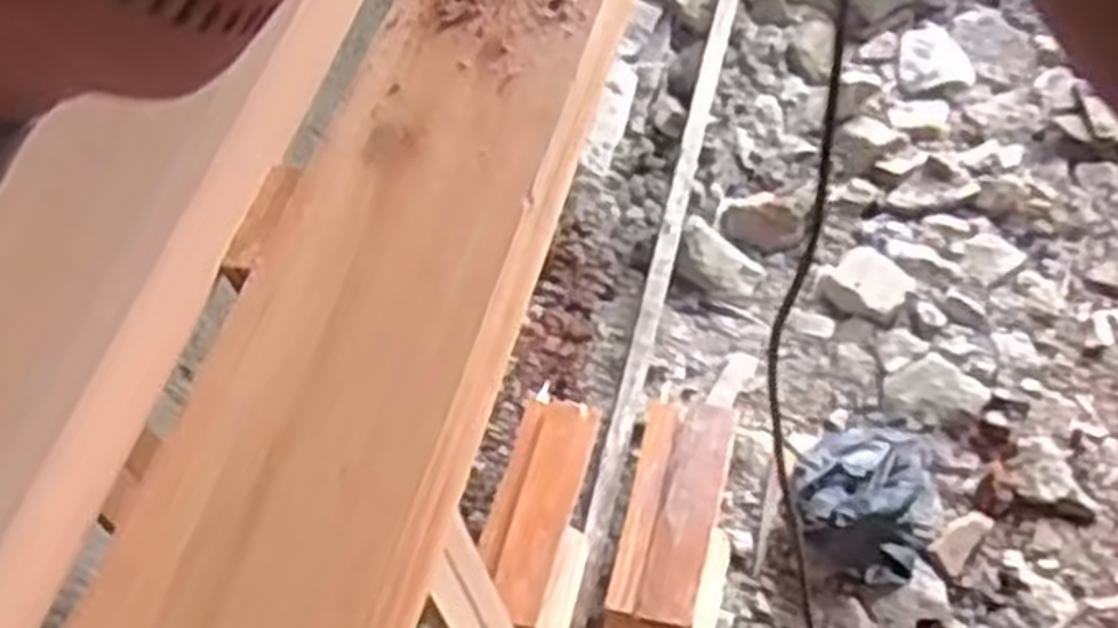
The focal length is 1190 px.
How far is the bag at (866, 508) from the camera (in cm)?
140.6
